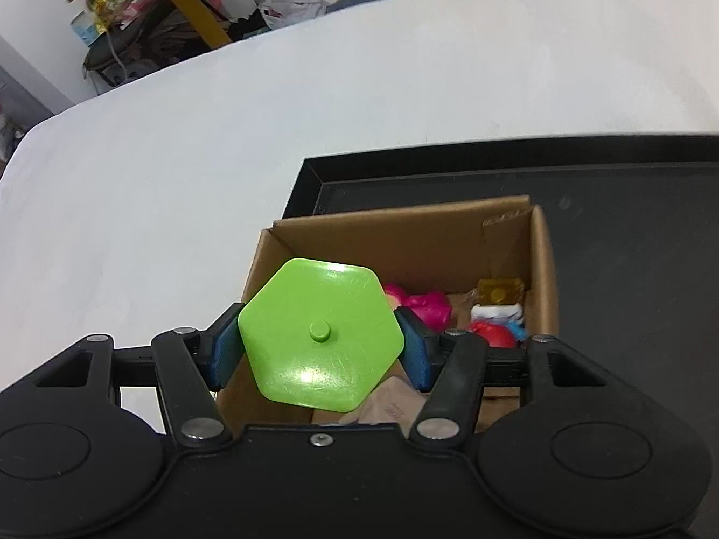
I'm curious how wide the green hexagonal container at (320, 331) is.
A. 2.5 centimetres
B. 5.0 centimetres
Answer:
B
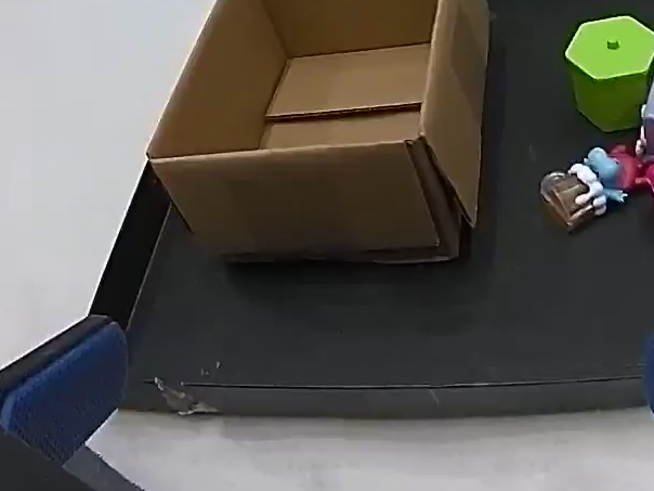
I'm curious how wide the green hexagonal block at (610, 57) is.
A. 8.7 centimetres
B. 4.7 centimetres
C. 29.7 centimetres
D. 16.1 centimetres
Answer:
B
